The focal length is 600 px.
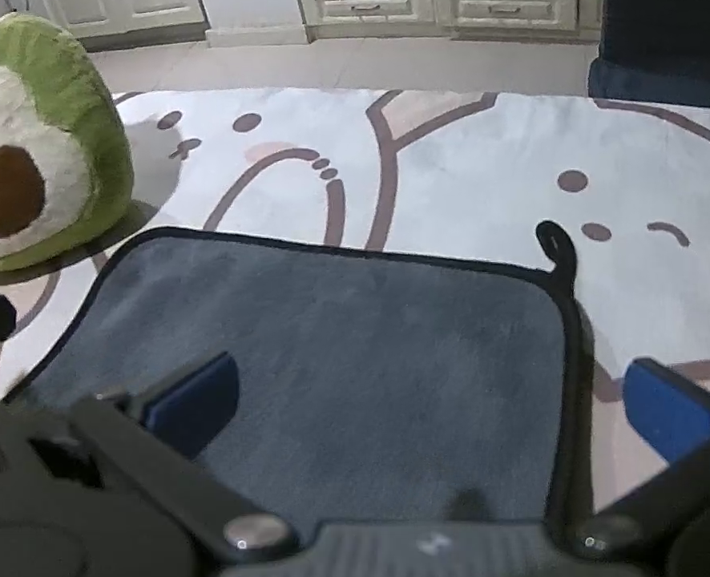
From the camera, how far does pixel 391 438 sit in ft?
0.873

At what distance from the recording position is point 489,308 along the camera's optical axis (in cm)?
30.2

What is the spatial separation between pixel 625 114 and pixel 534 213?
0.125 metres

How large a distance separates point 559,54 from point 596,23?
0.553 feet

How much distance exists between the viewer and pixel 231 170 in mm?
435

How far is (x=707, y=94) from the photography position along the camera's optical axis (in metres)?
0.855

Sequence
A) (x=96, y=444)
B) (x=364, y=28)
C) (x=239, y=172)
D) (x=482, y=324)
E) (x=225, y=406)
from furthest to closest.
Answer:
1. (x=364, y=28)
2. (x=239, y=172)
3. (x=482, y=324)
4. (x=225, y=406)
5. (x=96, y=444)

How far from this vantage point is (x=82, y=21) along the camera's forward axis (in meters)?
2.398

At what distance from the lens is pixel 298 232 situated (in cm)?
37.9

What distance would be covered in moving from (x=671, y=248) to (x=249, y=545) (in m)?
0.319

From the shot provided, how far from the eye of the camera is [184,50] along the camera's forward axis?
2318 millimetres

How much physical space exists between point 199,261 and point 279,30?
201.2cm

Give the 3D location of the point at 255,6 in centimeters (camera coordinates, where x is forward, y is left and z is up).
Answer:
(207.2, 40.6, 105.7)

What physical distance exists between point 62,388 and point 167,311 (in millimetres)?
80

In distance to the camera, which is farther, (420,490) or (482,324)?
(482,324)

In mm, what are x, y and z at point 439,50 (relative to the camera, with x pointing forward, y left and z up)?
(1917, -279, 815)

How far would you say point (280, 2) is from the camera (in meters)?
2.026

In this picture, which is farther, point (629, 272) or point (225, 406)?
point (629, 272)

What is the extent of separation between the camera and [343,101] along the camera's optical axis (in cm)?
46.1

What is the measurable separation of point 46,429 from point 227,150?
39.4 centimetres

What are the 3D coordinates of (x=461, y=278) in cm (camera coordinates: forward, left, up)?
(32.1, -5.8, 0.5)

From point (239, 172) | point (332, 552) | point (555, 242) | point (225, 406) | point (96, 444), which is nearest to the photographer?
point (332, 552)

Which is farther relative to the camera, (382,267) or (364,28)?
(364,28)
